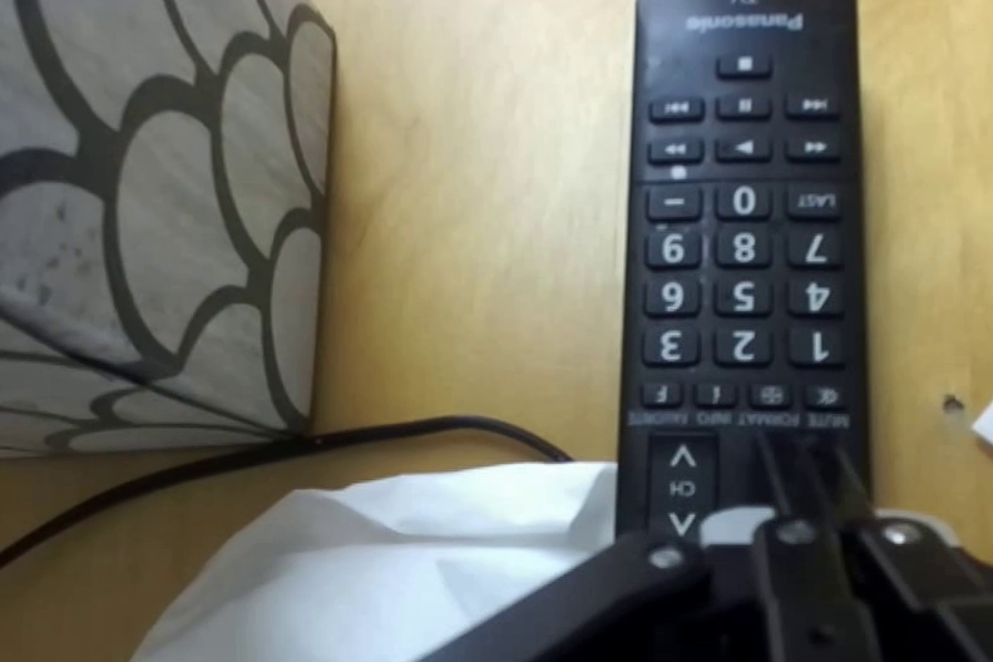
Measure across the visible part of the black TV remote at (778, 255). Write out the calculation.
Physical span: about 4.9 cm
Edge pixels: (628, 255), (864, 255)
Span in the image = 864 - 628 = 236 px
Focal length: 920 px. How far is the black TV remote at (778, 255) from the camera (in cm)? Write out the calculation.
Distance = focal length * physical span / span in the image = 920 * 4.9 / 236 = 19.1 cm
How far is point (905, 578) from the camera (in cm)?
11.6
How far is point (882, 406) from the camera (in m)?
0.204
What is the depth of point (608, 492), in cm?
19.5
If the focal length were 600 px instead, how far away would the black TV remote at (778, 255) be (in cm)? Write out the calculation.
Distance = focal length * physical span / span in the image = 600 * 4.9 / 236 = 12.5 cm
